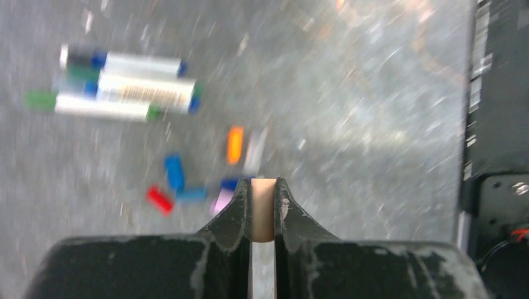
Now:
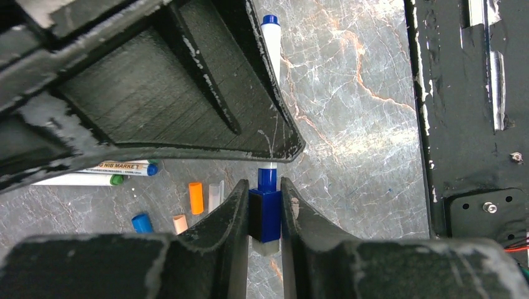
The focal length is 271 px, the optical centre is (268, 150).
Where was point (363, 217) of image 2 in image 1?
[397, 184]
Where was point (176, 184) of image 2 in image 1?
[215, 125]
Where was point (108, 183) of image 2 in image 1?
[146, 114]
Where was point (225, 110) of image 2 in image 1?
moved
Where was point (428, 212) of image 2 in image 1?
[459, 188]
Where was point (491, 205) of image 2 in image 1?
[523, 186]
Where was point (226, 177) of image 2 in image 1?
[270, 125]
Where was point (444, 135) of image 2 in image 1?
[489, 113]
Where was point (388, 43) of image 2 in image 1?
[455, 11]
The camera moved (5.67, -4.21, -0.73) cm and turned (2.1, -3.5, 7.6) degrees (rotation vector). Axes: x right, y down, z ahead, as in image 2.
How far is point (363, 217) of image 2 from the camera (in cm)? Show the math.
In image 1: (397, 184)
Lens distortion: small
With the camera's turn undone = (397, 184) rotated by (-2.1, 3.5, -7.6) degrees = (423, 176)
Shift in x = 423 − 363 = 60 px
Pixels from centre = 423 − 268 = 155 px
Depth = (focal length × move right − pixels from centre × move ahead) ÷ shift = (271 × 5.67 − 155 × (-0.73)) ÷ 60 = (1536.57 − (-113.15)) ÷ 60 = 1649.72 ÷ 60 = 27.5 cm
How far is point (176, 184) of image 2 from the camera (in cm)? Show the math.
In image 1: (215, 125)
Lens distortion: small
With the camera's turn undone = (215, 125) rotated by (-2.1, 3.5, -7.6) degrees = (230, 141)
Shift in x = 230 − 176 = 54 px
Pixels from centre = 230 − 268 = -38 px
Depth = (focal length × move right − pixels from centre × move ahead) ÷ shift = (271 × 5.67 − (-38) × (-0.73)) ÷ 54 = (1536.57 − 27.74) ÷ 54 = 1508.83 ÷ 54 = 27.9 cm
